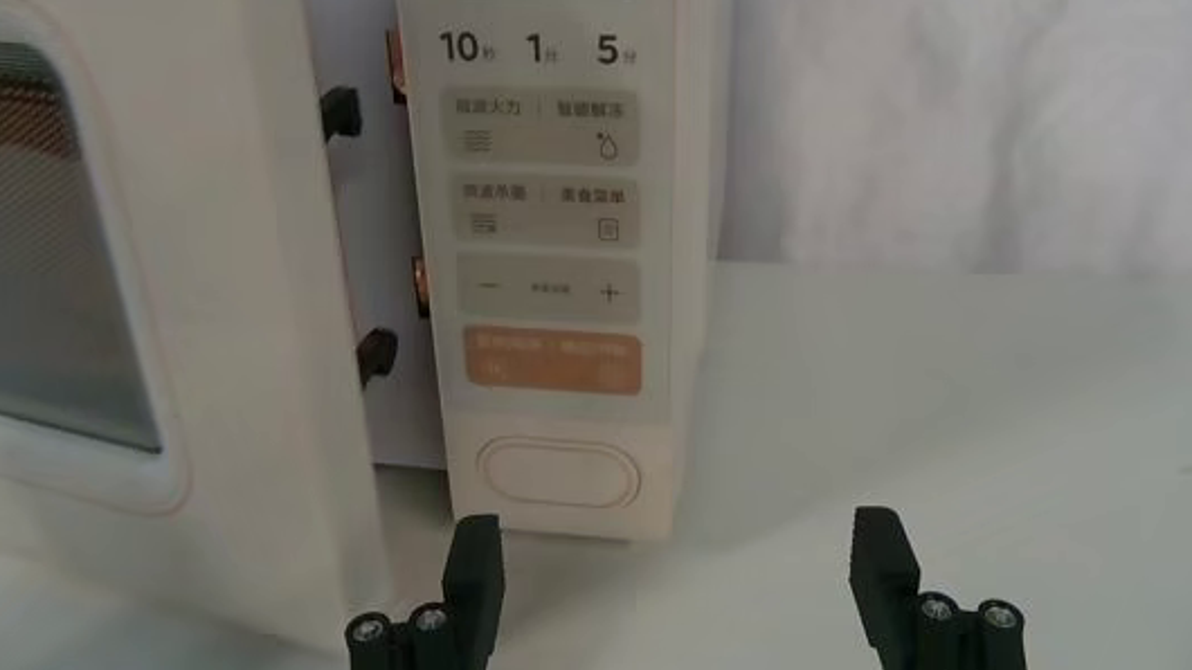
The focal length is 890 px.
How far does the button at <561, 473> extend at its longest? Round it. Best guess, 6 cm.
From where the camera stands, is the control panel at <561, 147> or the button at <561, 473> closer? The control panel, I think.
